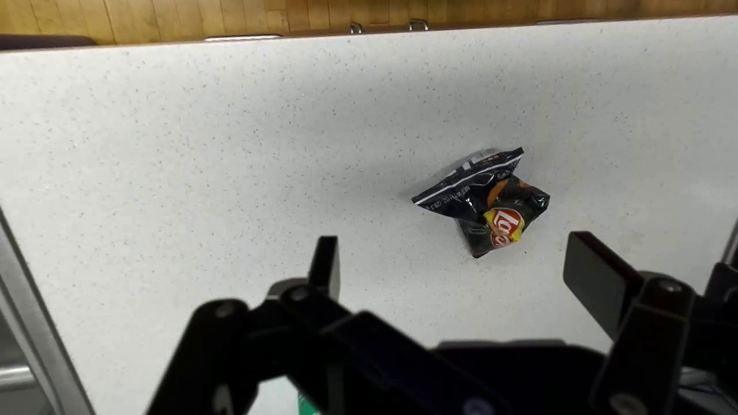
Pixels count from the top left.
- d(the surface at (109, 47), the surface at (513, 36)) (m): 0.40
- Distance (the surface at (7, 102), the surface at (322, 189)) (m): 0.31
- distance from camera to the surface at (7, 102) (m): 0.40
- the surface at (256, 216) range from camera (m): 0.49
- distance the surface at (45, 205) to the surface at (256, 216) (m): 0.22
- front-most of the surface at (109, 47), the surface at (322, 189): surface at (109, 47)
